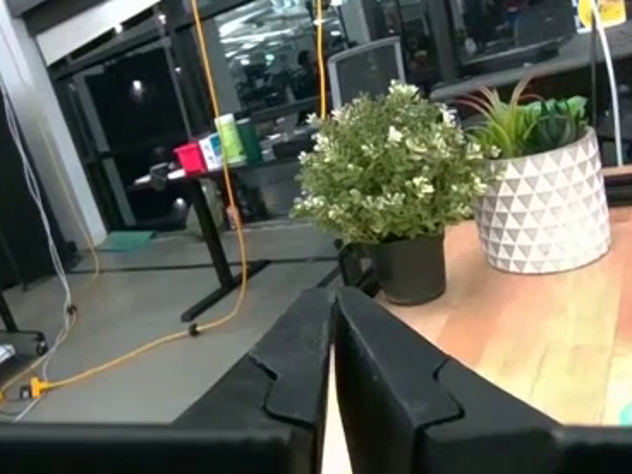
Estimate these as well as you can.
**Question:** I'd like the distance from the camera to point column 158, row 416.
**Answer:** 2.10 metres

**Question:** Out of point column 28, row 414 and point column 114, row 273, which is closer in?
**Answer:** point column 28, row 414

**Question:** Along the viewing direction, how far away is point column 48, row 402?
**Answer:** 2.43 metres

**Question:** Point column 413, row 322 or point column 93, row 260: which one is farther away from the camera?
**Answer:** point column 93, row 260

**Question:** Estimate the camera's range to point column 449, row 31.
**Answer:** 1.09 metres

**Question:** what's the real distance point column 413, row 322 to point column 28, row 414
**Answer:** 2.37 metres

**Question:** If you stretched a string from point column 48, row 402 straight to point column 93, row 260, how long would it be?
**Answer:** 2.10 metres

